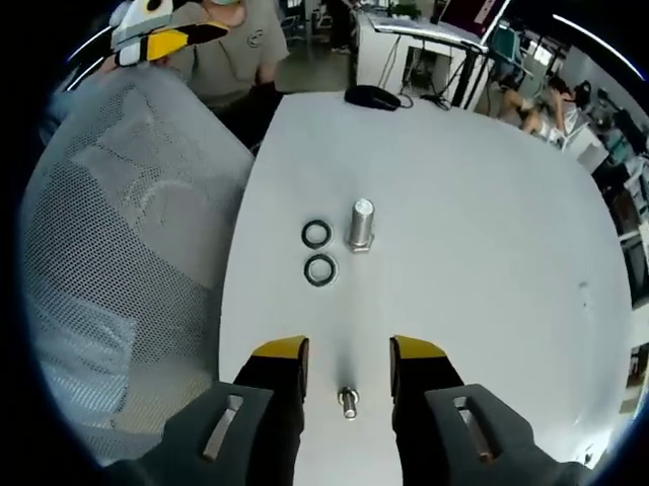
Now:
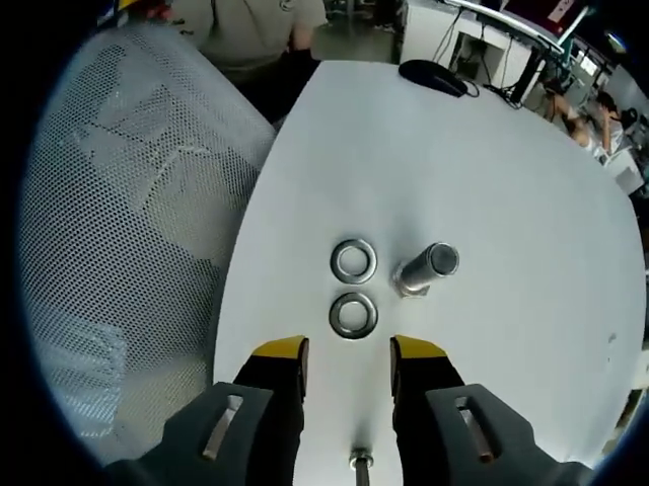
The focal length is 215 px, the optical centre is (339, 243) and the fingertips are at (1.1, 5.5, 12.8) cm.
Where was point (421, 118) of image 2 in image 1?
[361, 133]
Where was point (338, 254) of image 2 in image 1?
[306, 231]
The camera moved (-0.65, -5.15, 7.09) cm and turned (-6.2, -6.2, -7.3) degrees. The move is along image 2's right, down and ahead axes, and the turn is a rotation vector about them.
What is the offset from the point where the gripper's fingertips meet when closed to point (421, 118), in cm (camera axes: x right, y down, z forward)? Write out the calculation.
Same point in image 1: (361, 133)
Lens distortion: too large to triangulate
Estimated depth ≈ 21.8 cm
Right of the camera ≈ 10.0 cm
Down from the camera ≈ -15.3 cm
Offset = (right, down, depth) − fingertips = (10.0, -15.3, 21.8) − (1.1, 5.5, 12.8) = (8.9, -20.8, 9.0) cm
Between the fingers? no
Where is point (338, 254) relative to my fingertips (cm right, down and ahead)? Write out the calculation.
Same point in image 1: (306, 231)
Lens distortion: small
With the camera's turn undone = (306, 231) rotated by (6.2, 6.2, 7.3) degrees = (332, 205)
Disparity in y = 205 − 254 = -49 px
Pixels from centre = 205 − 243 = -38 px
Depth = (focal length × move down − pixels from centre × move ahead) / disparity = (215 × (-5.15) − (-38) × 7.09) / (-49) = (-1107.25 − (-269.42)) / (-49) = -837.83 / (-49) = 17.1 cm
Right of the camera = (x − centre x) × depth / focal length = (338 − 339) × 17.1 / 215 = -0.1 cm
Down from the camera = (y − centre y) × depth / focal length = (254 − 243) × 17.1 / 215 = 0.9 cm
Offset = (right, down, depth) − fingertips = (-0.1, 0.9, 17.1) − (1.1, 5.5, 12.8) = (-1.2, -4.6, 4.3) cm
Between the fingers? no
